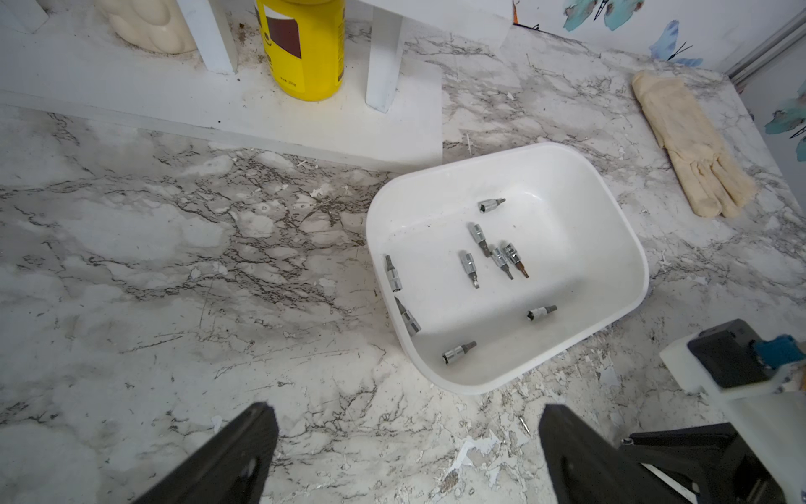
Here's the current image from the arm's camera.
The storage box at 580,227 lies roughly 30.4 centimetres from the fingertips.
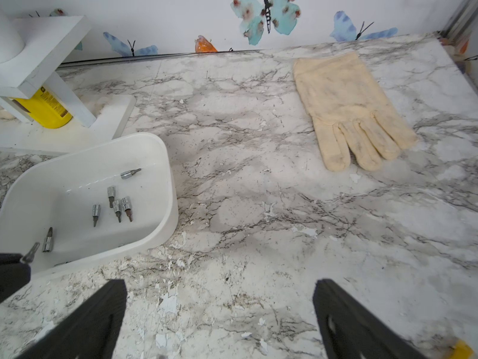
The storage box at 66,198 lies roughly 36.0 centimetres from the fingertips.
